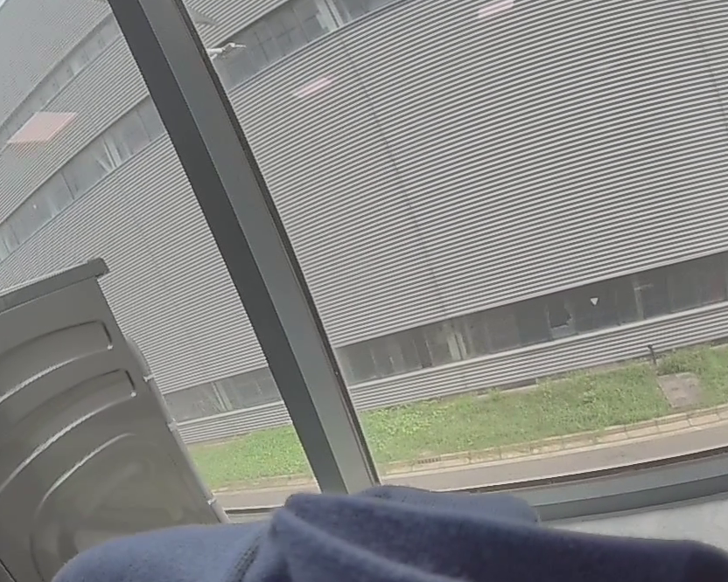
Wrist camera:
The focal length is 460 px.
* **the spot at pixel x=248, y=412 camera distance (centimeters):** 109.6
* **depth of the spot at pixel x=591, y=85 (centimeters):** 80.0
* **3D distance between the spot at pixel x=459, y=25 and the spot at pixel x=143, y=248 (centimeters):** 83.9
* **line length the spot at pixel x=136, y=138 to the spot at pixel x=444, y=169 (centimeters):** 68.2
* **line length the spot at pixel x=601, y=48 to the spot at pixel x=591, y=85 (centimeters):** 7.2
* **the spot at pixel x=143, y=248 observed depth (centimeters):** 104.3
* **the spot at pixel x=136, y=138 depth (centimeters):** 97.1
